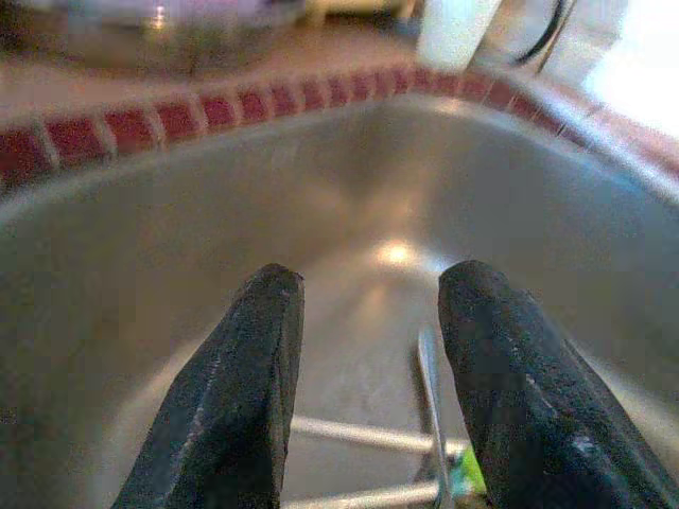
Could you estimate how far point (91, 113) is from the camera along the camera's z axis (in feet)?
0.551

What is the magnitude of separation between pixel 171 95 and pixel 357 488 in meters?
0.223

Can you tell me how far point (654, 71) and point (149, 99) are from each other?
1.067 feet

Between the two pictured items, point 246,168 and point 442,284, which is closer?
point 442,284

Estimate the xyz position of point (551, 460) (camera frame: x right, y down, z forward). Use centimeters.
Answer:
(2.8, 2.8, 5.6)

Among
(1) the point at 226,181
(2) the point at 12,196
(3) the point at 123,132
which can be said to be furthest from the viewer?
(1) the point at 226,181

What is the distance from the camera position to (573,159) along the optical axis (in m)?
0.261

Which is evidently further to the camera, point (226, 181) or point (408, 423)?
point (408, 423)

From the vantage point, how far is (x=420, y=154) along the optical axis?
29.8 centimetres

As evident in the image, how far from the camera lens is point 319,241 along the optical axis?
30.8 centimetres

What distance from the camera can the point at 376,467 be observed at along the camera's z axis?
0.805 ft

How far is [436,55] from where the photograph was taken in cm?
29.1

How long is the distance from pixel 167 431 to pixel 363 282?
281mm

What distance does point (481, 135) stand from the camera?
28.6 cm

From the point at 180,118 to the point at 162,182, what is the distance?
3.0 cm

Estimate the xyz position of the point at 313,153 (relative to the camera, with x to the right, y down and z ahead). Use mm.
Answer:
(-15, -58, 254)

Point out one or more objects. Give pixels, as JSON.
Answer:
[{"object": "thin metal utensils", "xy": [433, 404]}]

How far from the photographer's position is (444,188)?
1.014 feet
